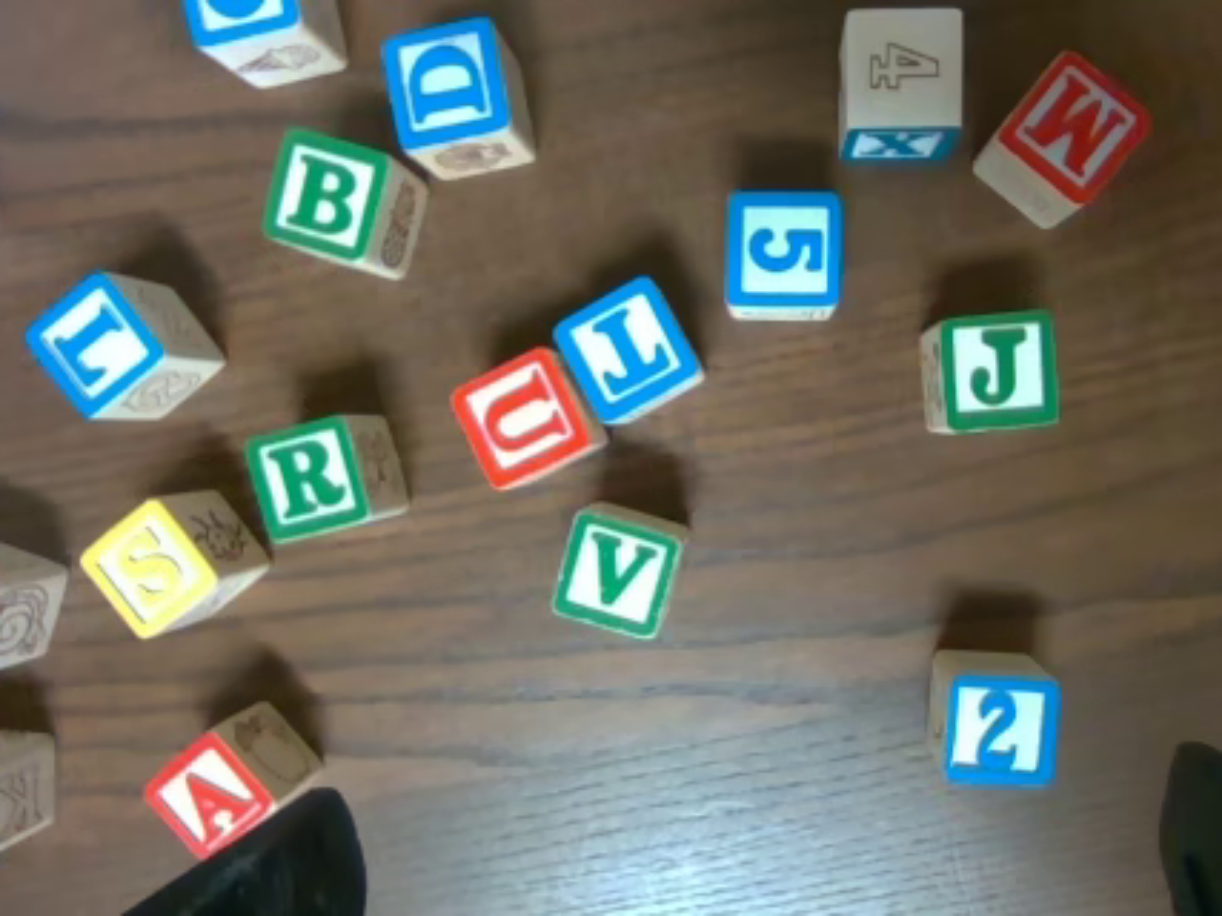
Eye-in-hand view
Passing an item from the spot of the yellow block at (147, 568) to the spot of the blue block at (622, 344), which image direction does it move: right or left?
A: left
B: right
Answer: B
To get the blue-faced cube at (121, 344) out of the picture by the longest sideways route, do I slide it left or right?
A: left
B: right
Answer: B
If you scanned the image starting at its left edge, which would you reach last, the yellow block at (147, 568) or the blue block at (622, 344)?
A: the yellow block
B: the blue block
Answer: B
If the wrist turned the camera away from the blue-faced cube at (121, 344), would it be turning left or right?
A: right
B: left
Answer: A
